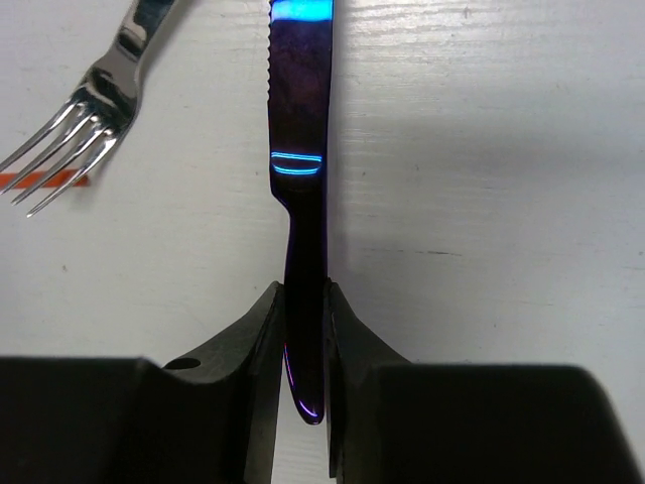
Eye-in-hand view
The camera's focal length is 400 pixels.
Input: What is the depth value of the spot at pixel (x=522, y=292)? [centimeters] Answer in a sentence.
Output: From the viewpoint of this photo, the spot at pixel (x=522, y=292) is 15.0cm away.
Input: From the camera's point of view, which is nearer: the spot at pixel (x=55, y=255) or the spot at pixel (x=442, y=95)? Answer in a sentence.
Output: From the camera's viewpoint, the closer of the spot at pixel (x=55, y=255) and the spot at pixel (x=442, y=95) is the spot at pixel (x=442, y=95).
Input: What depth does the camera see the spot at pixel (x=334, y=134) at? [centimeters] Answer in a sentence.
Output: The depth of the spot at pixel (x=334, y=134) is 14.1cm.
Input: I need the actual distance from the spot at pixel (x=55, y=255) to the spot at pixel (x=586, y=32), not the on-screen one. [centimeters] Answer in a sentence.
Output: distance from the spot at pixel (x=55, y=255) to the spot at pixel (x=586, y=32) is roughly 22.6cm
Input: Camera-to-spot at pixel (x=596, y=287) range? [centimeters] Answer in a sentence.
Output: From the viewpoint of this photo, the spot at pixel (x=596, y=287) is 14.4cm away.
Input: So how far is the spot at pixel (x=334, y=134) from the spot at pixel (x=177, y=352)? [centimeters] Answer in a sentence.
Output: Taking depth into account, the spot at pixel (x=334, y=134) and the spot at pixel (x=177, y=352) are 13.0cm apart.
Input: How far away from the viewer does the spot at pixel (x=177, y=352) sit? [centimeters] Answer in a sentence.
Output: The depth of the spot at pixel (x=177, y=352) is 19.3cm.
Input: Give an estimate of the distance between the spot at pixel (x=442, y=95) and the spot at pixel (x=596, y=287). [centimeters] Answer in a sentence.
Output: The estimated distance from the spot at pixel (x=596, y=287) to the spot at pixel (x=442, y=95) is 9.1cm.
